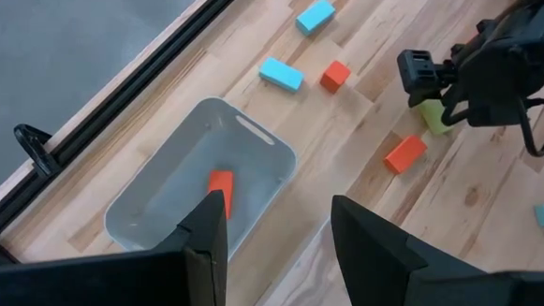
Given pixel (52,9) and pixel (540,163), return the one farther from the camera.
Pixel (52,9).
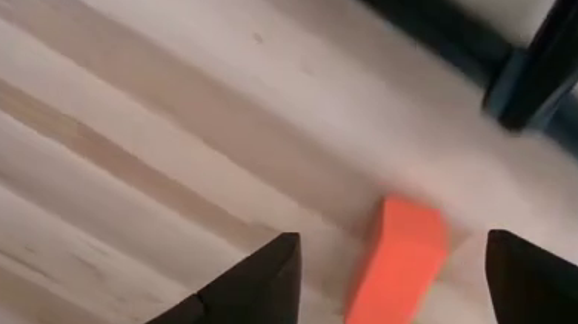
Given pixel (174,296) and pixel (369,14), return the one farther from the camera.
Pixel (174,296).
